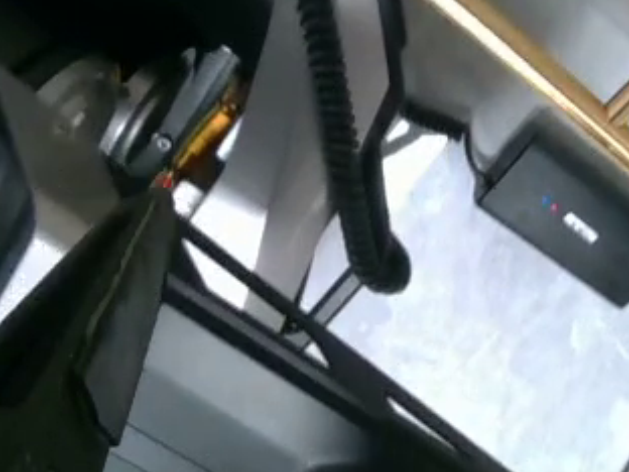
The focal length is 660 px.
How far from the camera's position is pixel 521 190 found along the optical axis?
0.736m

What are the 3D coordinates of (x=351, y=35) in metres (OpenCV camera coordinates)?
(0.026, -0.134, 0.436)

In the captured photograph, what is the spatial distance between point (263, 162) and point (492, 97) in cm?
32.6

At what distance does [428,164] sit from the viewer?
29.72 inches

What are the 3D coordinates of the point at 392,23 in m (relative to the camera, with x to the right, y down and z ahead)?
(0.053, -0.141, 0.432)

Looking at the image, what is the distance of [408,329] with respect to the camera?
0.885 metres

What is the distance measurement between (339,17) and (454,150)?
34.7 centimetres

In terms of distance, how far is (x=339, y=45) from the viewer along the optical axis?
43.4 centimetres

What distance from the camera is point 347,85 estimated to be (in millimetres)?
456

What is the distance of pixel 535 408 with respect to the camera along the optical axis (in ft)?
2.956

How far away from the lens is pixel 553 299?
80.1 centimetres

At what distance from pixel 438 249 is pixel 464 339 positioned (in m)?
0.144

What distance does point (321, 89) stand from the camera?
0.452 metres

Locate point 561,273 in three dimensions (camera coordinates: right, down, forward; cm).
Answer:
(30.5, 4.7, 78.4)

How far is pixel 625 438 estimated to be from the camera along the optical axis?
2.901 ft

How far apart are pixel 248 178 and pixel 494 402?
582 millimetres
